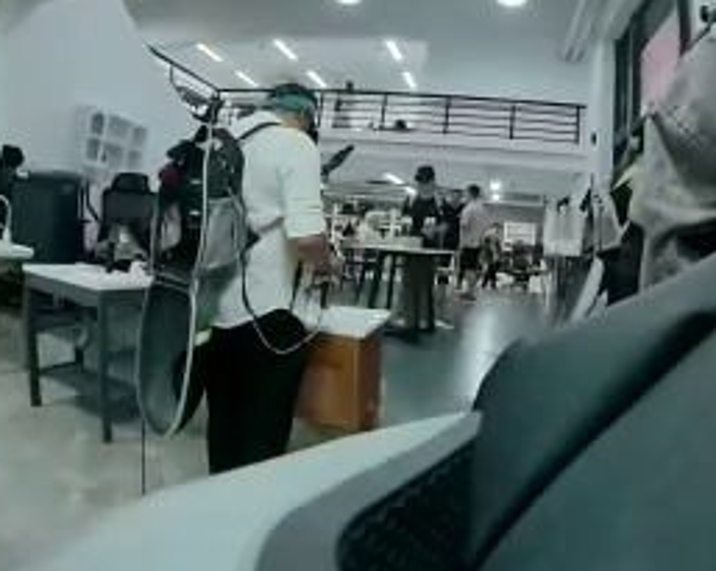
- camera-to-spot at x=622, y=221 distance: 1.92 m
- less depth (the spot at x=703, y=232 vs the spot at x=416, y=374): the spot at x=703, y=232
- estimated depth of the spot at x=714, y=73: 0.19 m
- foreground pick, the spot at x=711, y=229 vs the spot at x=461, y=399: the spot at x=711, y=229
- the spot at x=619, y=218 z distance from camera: 1.93 m
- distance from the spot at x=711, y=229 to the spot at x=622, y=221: 2.10 m
